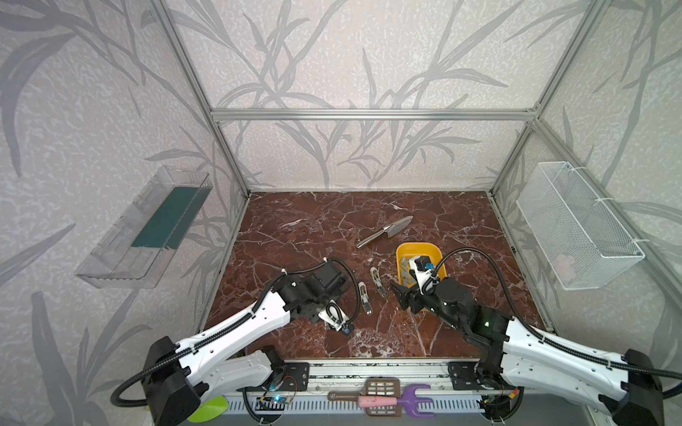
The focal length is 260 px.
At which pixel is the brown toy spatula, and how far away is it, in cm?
(383, 387), 74.3 cm
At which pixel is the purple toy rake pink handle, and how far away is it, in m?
(410, 399), 0.701 m
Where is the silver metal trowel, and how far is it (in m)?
(393, 229), 1.086 m
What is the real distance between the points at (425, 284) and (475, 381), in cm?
36.9
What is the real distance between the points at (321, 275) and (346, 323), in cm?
15.0
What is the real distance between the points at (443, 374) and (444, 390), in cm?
4.5
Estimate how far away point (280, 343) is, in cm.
81.8
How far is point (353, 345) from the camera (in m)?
0.815
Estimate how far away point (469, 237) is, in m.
1.077
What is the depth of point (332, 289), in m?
0.603
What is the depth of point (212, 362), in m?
0.428
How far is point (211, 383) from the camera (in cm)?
48.1
